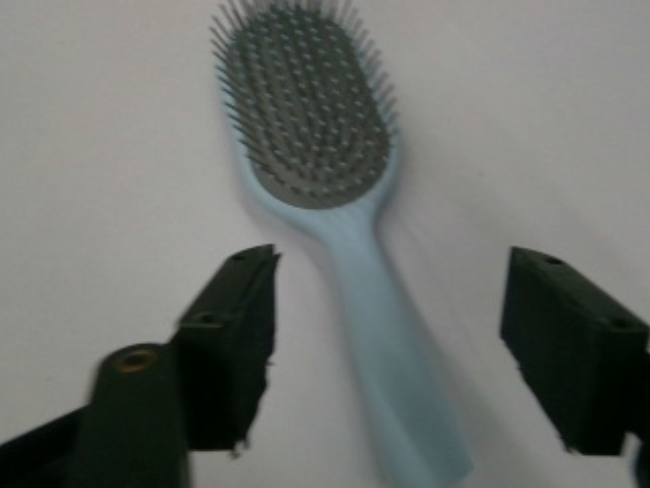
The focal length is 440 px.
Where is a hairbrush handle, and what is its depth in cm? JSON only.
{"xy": [417, 436], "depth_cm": 16.7}
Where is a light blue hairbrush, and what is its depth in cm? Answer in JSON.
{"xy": [307, 90], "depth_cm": 19.7}
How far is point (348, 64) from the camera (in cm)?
20.3
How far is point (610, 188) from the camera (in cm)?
20.9
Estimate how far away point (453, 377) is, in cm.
18.3
